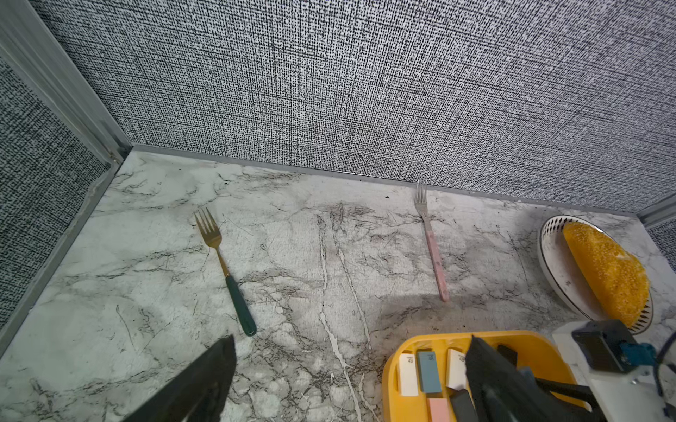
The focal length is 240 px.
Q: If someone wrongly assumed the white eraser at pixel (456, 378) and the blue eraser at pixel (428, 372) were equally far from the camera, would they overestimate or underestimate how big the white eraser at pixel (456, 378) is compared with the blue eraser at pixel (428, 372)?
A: overestimate
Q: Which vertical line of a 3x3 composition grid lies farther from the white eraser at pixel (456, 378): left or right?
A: left
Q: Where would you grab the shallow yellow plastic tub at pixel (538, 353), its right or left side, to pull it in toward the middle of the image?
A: left
